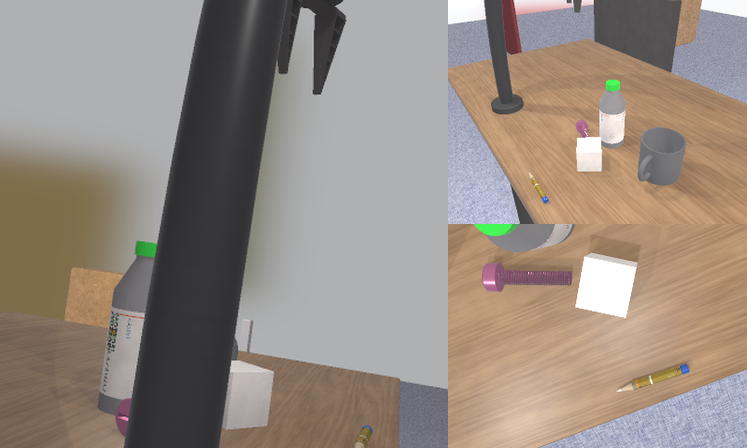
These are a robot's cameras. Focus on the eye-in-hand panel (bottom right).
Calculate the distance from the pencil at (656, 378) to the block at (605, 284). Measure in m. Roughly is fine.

0.13 m

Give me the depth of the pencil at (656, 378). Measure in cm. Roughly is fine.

45 cm

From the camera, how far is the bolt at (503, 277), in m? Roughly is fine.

0.43 m

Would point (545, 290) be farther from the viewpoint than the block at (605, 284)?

yep

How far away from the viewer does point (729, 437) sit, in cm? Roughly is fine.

113 cm

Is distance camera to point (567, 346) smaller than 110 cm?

yep

